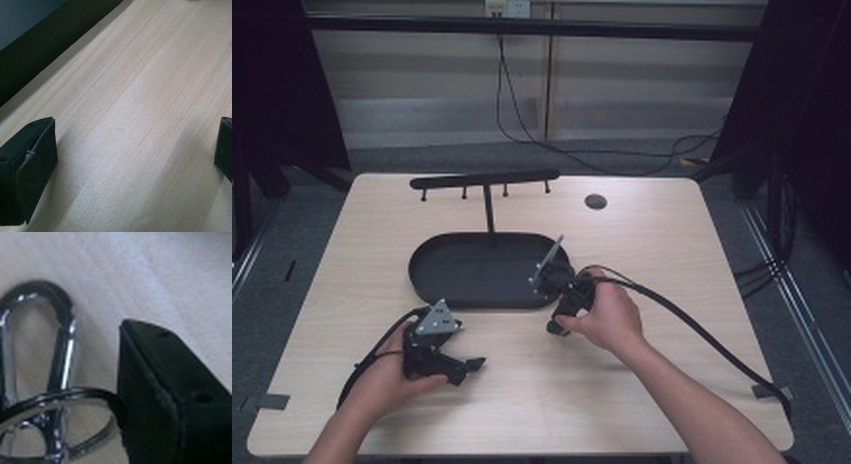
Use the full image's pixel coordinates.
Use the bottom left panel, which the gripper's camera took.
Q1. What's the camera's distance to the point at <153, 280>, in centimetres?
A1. 13.1cm

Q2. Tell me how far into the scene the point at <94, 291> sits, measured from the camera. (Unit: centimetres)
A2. 12.9cm

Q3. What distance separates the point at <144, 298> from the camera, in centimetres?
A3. 13.1cm

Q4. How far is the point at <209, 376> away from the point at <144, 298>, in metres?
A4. 0.050m

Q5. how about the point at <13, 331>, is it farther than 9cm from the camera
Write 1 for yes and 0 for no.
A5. 1

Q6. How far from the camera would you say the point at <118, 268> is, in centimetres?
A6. 12.9cm

